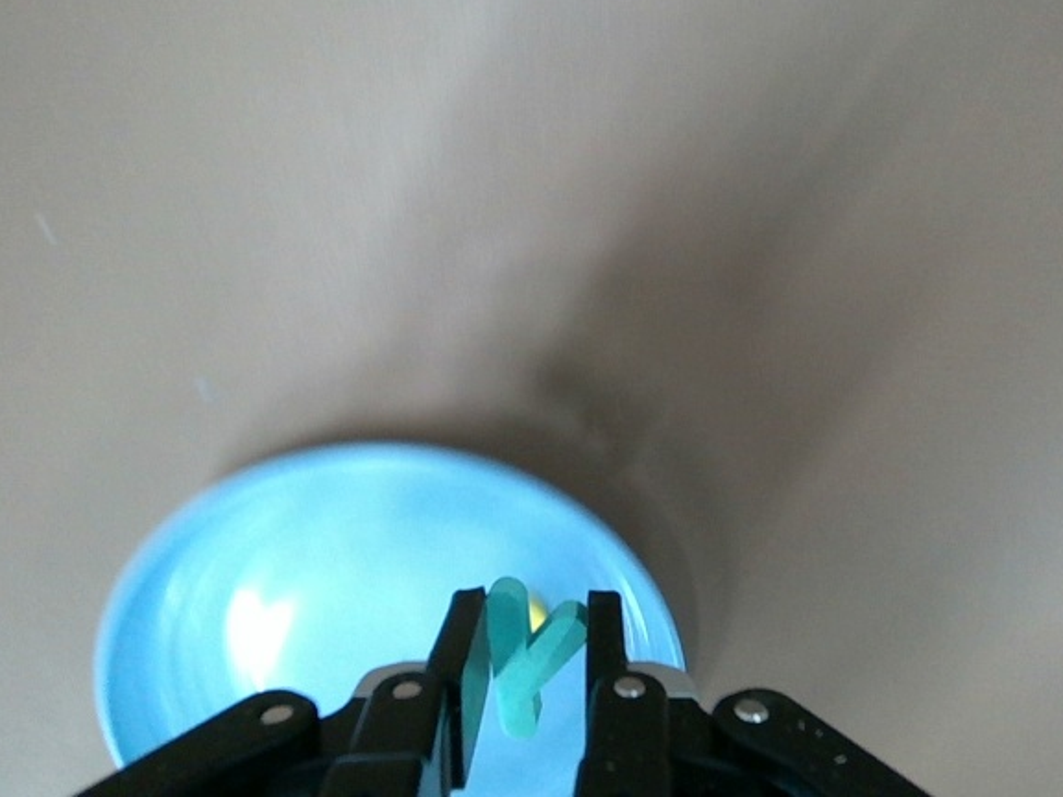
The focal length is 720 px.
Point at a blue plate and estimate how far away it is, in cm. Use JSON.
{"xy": [309, 574], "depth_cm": 24.8}
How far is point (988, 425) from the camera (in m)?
0.25
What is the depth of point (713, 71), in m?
0.21
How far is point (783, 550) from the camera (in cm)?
25.9
